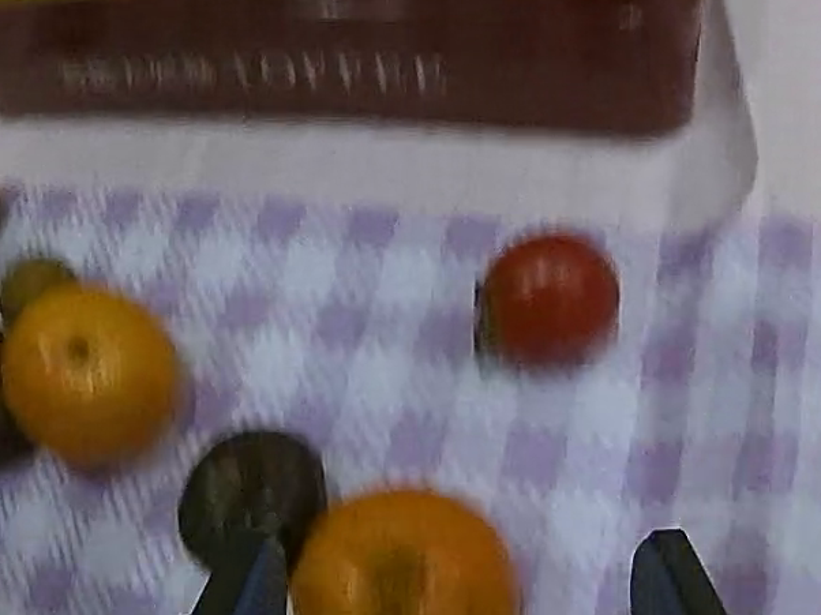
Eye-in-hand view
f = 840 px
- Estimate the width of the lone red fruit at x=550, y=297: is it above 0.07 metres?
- no
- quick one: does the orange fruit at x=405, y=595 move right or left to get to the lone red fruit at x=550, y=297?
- right
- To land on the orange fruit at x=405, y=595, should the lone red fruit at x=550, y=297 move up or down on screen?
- down
